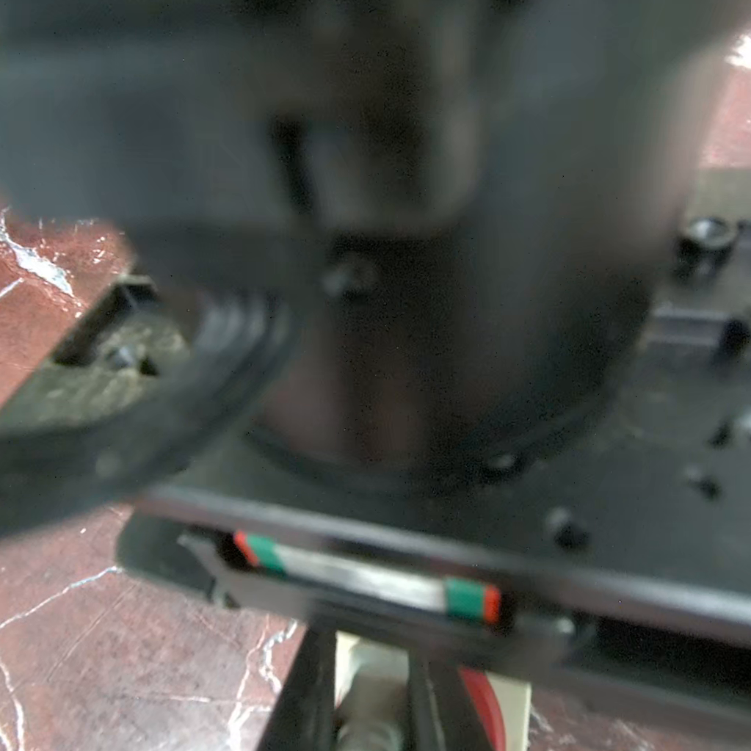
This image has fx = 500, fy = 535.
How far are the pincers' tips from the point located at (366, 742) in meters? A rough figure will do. about 0.03 m
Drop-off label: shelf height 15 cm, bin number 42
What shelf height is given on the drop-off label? 15 cm
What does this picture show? It shows a blurry close-up of dark machine parts with bolts, above a reddish marbled surface with white veins.
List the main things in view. Dark machine parts, bolts, marbled surface
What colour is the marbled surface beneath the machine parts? It is reddish-brown with white veins.
